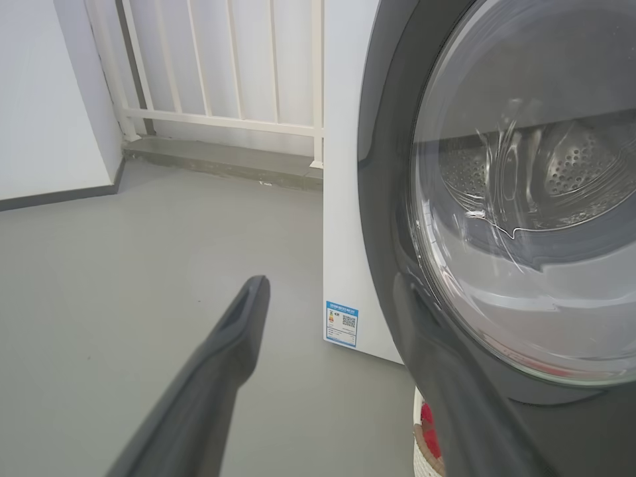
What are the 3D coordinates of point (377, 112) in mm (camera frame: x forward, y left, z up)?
(395, -74, 155)

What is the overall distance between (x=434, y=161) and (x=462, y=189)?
0.061m

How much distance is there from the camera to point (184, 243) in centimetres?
105.4

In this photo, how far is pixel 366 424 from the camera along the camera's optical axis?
558 millimetres

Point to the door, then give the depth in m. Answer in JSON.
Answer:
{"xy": [384, 165], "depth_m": 0.422}

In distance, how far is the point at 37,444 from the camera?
1.808 ft

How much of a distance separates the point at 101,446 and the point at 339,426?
400mm

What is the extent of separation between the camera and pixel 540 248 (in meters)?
0.446

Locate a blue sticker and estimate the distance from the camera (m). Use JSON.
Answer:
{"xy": [342, 322], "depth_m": 0.642}

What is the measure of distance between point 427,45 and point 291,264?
682 millimetres

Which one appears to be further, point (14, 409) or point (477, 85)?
point (14, 409)

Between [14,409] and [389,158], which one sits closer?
[389,158]

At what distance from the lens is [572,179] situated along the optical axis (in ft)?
1.311

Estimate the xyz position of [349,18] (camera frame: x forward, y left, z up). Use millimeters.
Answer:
(383, -38, 267)

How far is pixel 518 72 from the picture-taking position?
36.0 centimetres

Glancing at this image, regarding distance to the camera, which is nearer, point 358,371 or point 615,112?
point 615,112

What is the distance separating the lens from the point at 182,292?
865 mm

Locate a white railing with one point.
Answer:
[235, 67]

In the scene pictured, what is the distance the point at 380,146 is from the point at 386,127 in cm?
2.4

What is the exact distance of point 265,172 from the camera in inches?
52.44
